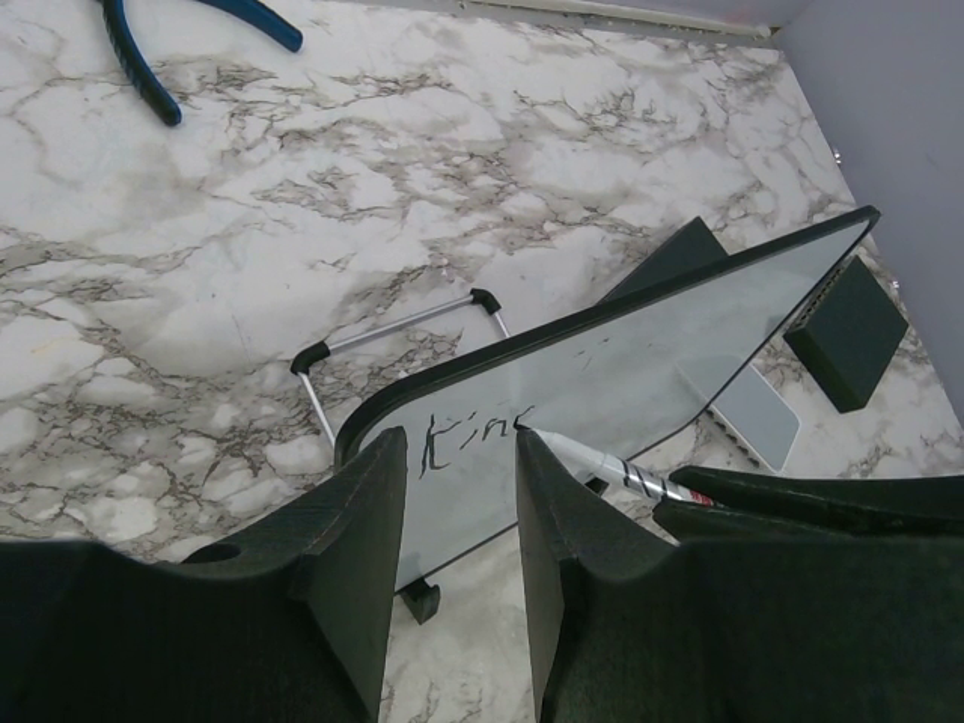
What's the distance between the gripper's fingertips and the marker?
8.8 cm
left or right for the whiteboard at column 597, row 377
Right
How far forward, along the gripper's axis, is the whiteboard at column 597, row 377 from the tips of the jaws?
7.0 cm
